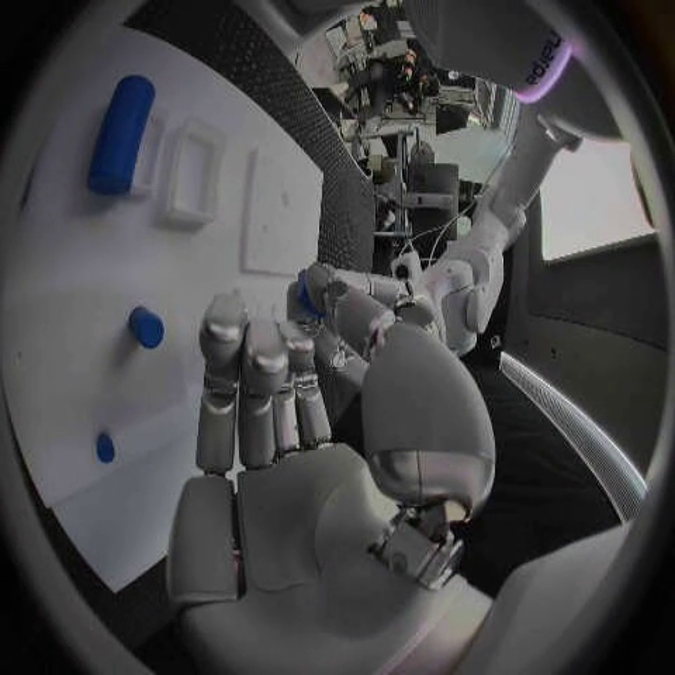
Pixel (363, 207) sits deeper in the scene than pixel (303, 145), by 28.1 cm.
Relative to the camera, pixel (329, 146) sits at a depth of 29.9 cm.
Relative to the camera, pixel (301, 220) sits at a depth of 25.4 cm.
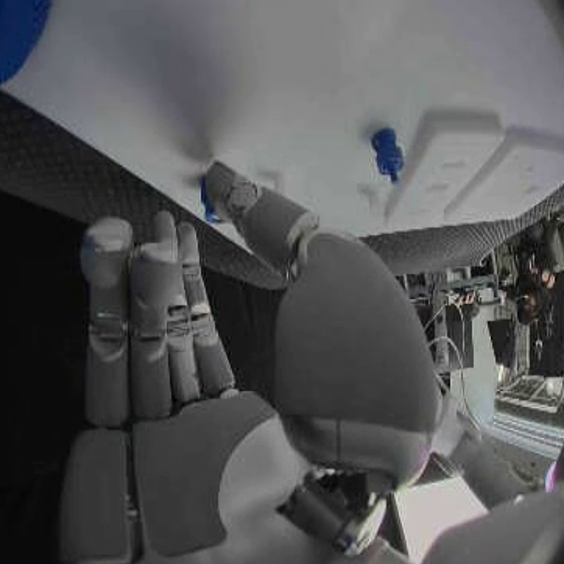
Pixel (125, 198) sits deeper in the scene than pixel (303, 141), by 2.2 cm.
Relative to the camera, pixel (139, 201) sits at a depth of 13.0 cm.
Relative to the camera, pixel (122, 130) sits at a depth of 6.8 cm.
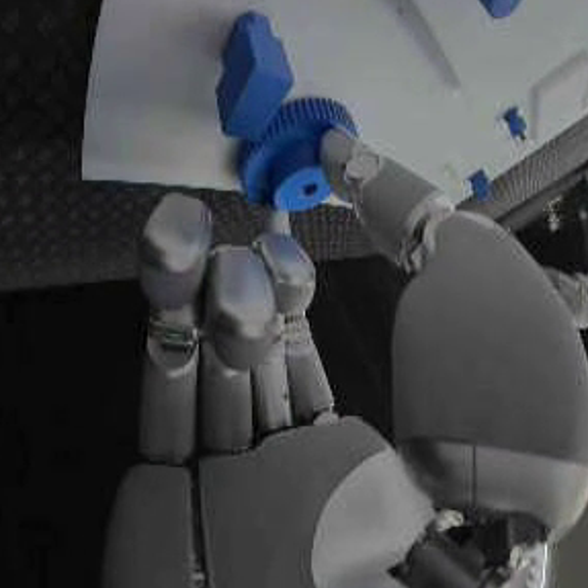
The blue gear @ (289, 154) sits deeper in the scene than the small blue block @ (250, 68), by 5.3 cm.
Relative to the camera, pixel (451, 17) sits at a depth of 6.5 cm.
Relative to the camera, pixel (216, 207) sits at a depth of 16.3 cm.
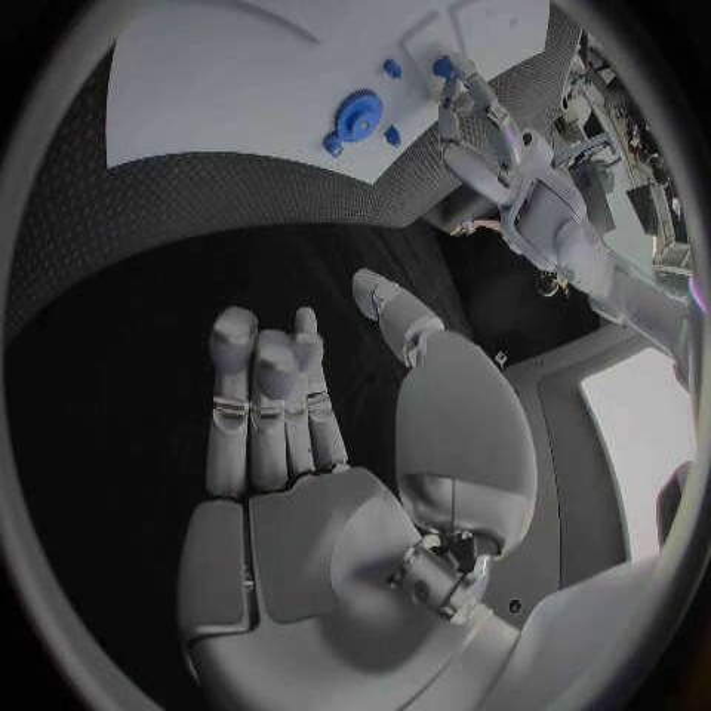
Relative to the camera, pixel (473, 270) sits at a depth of 246.5 cm.
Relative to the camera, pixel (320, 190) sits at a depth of 28.5 cm.
